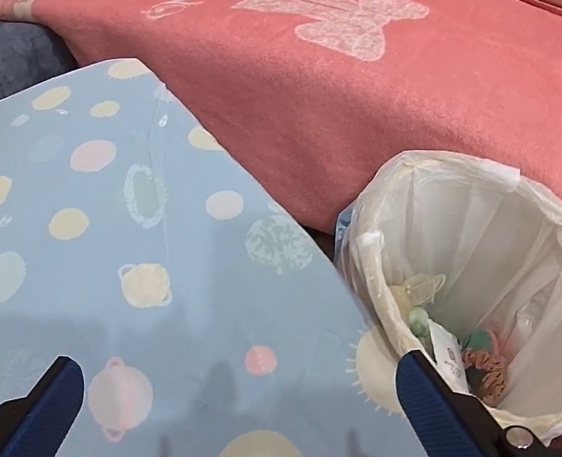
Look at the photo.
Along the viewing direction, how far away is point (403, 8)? Approx. 0.527 m.
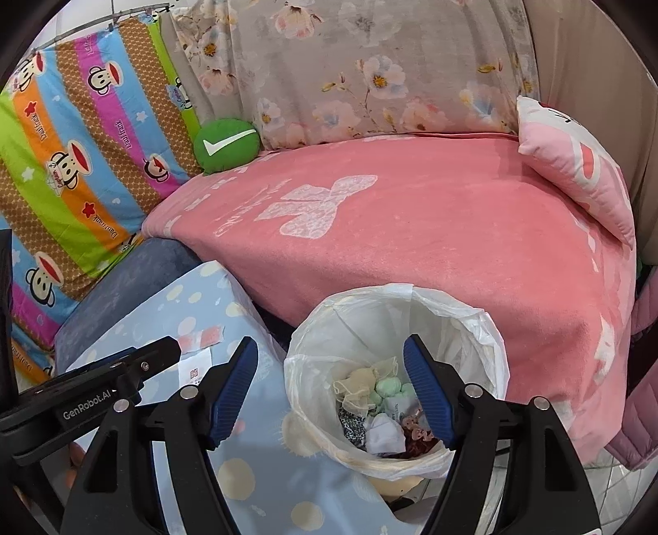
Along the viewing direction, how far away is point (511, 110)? Approx. 0.524 m.
